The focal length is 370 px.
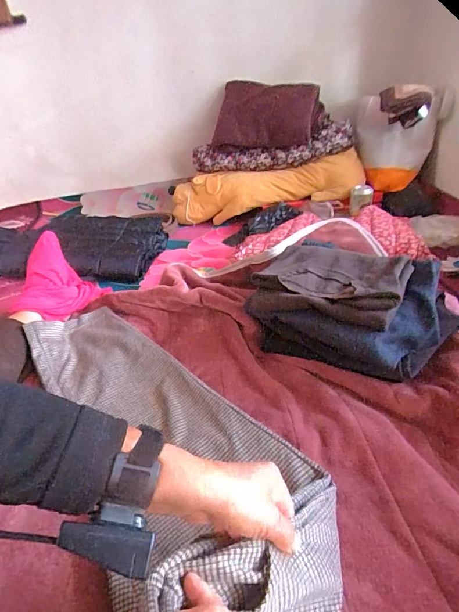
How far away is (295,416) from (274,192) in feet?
2.86

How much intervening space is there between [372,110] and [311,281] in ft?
2.80

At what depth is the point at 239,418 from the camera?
545 millimetres

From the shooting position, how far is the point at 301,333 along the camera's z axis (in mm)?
630

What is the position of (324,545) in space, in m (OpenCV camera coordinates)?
(0.095, 0.241, 0.376)

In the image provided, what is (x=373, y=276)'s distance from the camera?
2.087 ft

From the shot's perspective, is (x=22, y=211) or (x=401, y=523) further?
(x=22, y=211)

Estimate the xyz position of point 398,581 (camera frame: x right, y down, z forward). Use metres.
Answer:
(0.175, 0.285, 0.386)

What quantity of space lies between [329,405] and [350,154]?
3.055ft

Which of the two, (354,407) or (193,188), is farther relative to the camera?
(193,188)

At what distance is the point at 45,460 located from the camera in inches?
10.37

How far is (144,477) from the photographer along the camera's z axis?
0.913ft

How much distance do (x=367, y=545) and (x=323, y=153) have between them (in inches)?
43.74

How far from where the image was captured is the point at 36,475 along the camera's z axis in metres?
0.26

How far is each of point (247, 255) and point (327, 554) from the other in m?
0.62

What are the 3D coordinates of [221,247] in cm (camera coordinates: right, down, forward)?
(-2.4, -18.2, 116.6)

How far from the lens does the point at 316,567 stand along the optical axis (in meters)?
0.35

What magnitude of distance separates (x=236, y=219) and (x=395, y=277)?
0.76 metres

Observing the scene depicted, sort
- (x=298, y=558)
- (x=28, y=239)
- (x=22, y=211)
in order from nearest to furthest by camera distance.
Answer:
(x=298, y=558)
(x=28, y=239)
(x=22, y=211)

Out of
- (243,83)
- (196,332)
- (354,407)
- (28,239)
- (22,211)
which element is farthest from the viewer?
(22,211)

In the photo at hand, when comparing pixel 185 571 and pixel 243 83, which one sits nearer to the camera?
pixel 185 571

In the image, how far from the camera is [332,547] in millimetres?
383

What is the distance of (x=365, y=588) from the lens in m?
0.38
